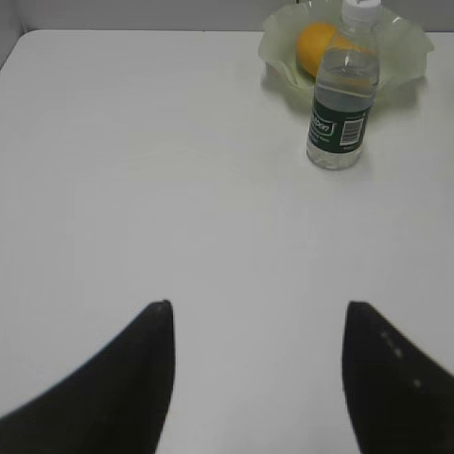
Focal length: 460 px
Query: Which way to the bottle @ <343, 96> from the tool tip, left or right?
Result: right
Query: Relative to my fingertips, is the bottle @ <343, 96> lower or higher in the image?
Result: higher
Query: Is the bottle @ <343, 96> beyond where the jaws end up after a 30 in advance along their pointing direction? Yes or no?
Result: no
